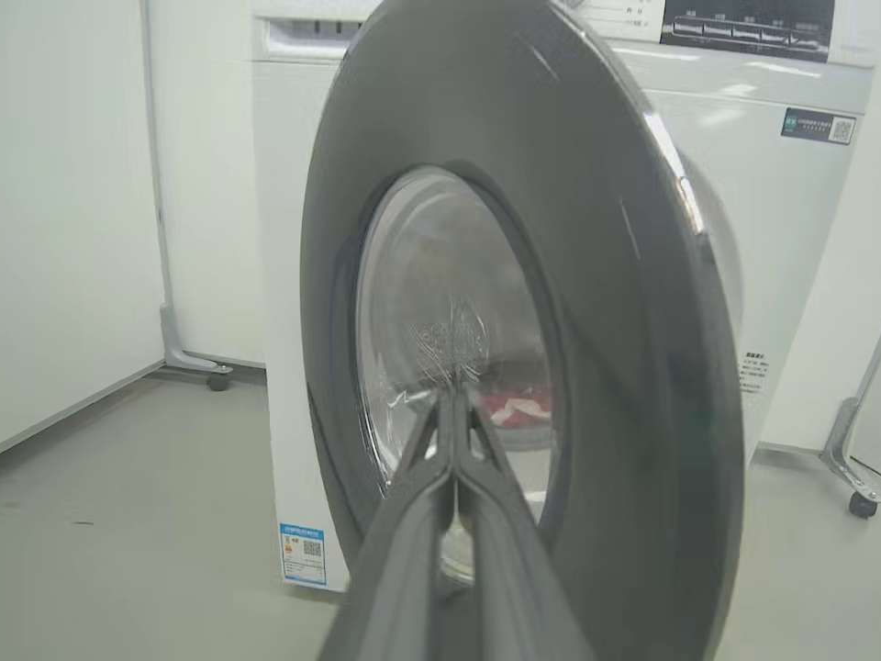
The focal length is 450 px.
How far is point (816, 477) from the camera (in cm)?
113.7
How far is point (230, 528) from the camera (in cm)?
78.8
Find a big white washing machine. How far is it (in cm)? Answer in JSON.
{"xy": [774, 168], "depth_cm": 40.8}
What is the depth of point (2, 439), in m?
0.820
